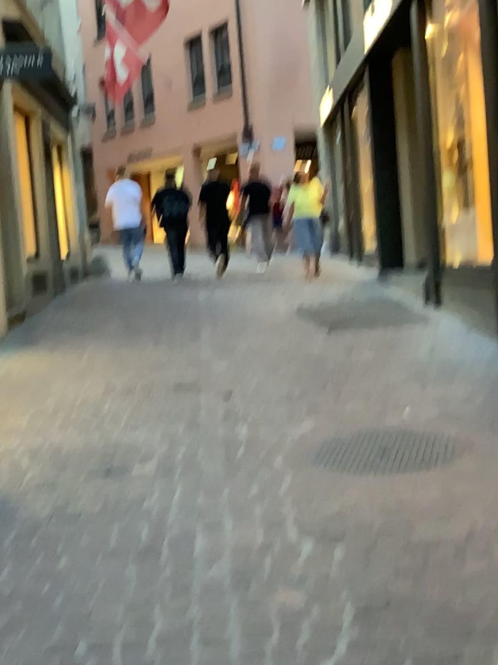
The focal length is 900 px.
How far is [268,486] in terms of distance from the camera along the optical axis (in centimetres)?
409

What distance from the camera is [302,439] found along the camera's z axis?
4800mm

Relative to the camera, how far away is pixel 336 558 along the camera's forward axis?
3198mm

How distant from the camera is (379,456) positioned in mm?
4379

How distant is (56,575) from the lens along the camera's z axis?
317 cm

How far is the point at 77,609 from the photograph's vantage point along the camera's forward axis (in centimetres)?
289

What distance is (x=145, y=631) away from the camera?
2.74 m

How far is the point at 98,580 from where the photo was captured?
3.13 m
